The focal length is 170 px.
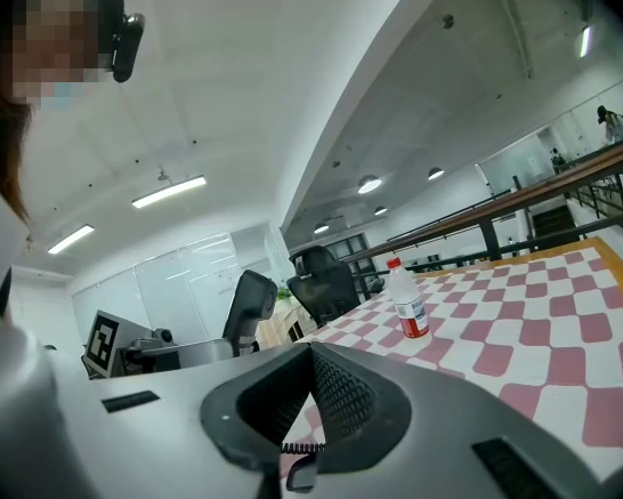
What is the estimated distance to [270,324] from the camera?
1592 millimetres

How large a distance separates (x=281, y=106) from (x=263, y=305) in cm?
280.3

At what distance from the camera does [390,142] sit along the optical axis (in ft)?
11.543

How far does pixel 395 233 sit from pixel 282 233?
13.035 ft

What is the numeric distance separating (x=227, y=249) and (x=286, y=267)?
1.304 m

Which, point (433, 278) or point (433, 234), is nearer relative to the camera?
point (433, 278)

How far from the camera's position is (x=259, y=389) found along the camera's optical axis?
0.195ft

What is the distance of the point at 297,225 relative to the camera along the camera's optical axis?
5.611 m

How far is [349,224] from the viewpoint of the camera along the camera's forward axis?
575.2cm

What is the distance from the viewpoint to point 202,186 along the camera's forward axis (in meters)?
3.254

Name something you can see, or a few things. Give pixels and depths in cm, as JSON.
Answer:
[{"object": "handset", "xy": [247, 299], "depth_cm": 15.4}]

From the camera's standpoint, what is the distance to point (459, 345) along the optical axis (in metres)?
0.270

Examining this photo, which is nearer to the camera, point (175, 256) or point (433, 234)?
point (433, 234)

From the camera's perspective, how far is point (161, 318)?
2.597m

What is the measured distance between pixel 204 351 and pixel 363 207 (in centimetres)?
615.7

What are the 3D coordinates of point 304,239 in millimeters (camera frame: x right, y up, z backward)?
(-242, 336, -5579)

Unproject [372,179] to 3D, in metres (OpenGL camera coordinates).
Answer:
(1.219, 1.405, -3.236)

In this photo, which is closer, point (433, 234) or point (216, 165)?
point (433, 234)
